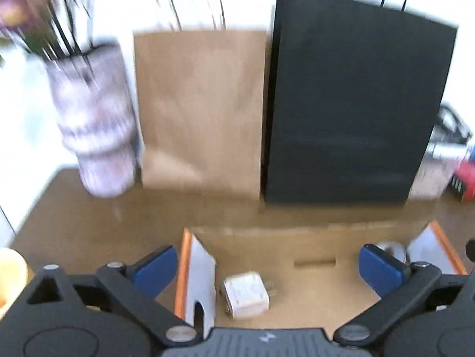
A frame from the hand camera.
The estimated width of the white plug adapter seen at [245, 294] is 0.047 m.
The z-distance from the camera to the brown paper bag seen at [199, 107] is 0.425 m.
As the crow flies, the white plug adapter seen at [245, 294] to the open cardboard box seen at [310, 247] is 0.109 m.
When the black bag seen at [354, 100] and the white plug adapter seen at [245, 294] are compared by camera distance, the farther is the black bag.
